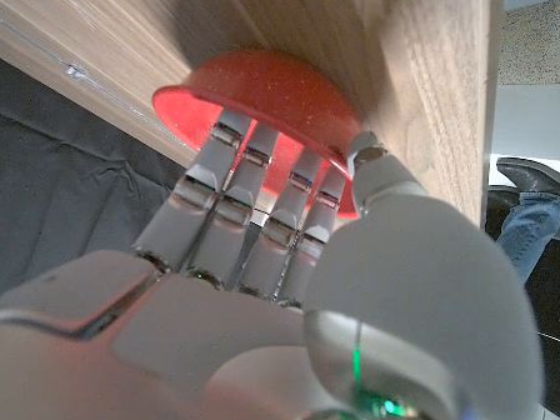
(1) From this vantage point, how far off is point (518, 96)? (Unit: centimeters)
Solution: about 117.7 centimeters
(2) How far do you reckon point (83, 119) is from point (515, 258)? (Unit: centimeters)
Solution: about 153.0 centimeters
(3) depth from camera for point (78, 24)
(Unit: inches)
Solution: about 10.0 inches
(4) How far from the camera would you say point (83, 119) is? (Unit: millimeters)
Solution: about 628 millimeters
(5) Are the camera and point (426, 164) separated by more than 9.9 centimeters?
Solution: yep
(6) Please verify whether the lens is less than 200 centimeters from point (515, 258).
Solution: yep
